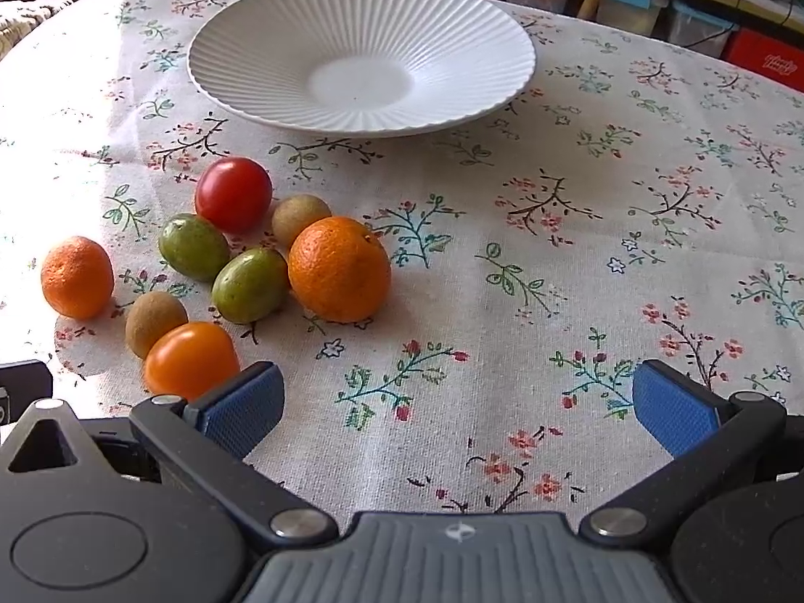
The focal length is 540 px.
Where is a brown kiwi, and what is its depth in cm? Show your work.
Pixel: (300, 218)
Edges: (271, 235), (318, 197)
Size in the image = √((318 - 271)² + (235 - 197)²) = 60 px
Actual size ≈ 2.7 cm
Depth = focal length · actual size / size in the image = 540 · 2.7 / 60 = 24.3 cm
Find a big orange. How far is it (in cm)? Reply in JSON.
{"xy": [339, 269], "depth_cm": 20.0}
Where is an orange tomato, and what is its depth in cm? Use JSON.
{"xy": [191, 360], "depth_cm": 17.0}
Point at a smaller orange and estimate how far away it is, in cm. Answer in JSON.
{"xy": [76, 278], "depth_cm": 18.5}
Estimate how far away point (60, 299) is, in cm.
18.3
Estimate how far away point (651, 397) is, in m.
0.120
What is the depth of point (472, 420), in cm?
19.3
